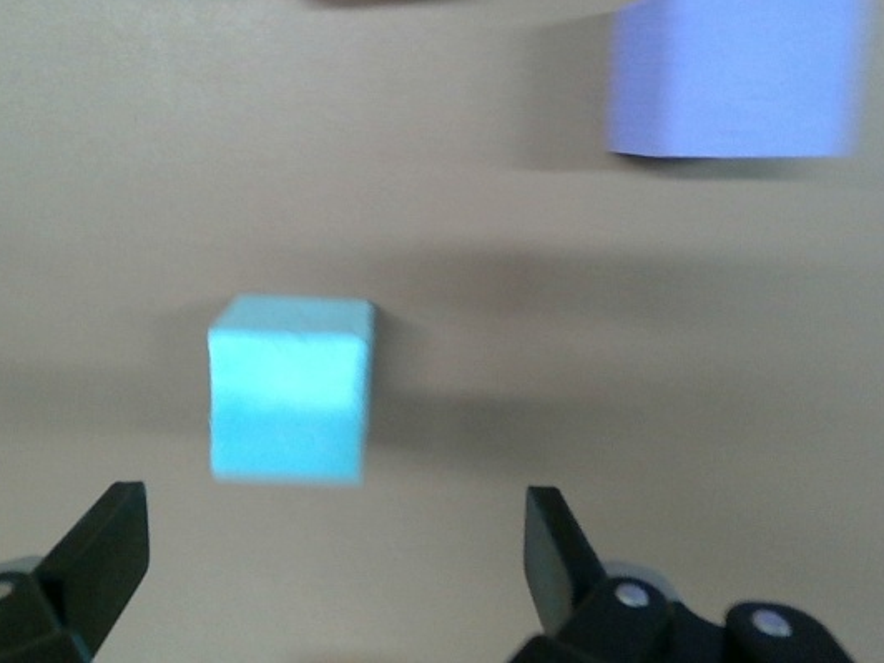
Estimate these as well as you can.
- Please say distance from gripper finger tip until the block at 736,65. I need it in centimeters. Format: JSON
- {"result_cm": 19.3}
